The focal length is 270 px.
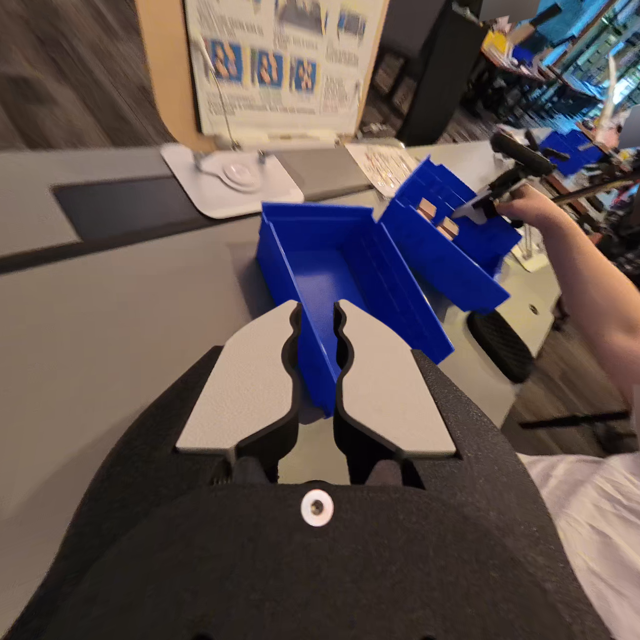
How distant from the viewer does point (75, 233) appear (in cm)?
34.6

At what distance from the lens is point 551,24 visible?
4.142m

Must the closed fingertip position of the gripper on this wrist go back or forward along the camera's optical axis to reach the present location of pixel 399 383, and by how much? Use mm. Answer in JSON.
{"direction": "back", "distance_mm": 63}

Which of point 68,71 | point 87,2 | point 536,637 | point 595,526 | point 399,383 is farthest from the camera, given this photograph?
point 87,2

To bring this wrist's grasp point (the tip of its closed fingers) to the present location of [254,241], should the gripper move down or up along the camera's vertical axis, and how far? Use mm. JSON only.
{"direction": "up", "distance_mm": 128}

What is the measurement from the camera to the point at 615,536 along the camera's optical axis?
321 mm

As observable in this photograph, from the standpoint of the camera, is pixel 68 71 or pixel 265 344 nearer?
pixel 265 344

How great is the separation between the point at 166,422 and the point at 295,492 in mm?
39

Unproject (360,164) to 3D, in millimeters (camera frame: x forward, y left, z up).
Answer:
(731, -110, 424)

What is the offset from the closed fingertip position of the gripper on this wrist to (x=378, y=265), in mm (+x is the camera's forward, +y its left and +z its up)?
(334, -105, 89)

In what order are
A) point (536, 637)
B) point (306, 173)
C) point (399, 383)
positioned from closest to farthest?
1. point (536, 637)
2. point (399, 383)
3. point (306, 173)

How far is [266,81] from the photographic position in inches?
12.94

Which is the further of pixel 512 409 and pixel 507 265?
pixel 512 409

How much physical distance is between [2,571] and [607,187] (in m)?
1.269

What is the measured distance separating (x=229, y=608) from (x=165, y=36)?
15.49 inches

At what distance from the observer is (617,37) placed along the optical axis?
4.208 meters

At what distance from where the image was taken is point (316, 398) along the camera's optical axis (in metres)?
0.367

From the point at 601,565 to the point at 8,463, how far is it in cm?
61.9

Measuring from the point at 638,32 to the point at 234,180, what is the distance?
7.445 metres

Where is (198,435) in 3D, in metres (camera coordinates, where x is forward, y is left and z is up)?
(0.065, 0.030, -0.028)

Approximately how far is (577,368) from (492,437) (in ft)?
9.407

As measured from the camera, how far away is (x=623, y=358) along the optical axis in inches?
17.20

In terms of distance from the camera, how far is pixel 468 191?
59.1 centimetres

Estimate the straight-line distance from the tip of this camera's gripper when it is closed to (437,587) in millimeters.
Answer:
116

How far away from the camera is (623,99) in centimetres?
433.2

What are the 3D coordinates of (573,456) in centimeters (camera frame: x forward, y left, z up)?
(44.4, -41.9, -22.6)
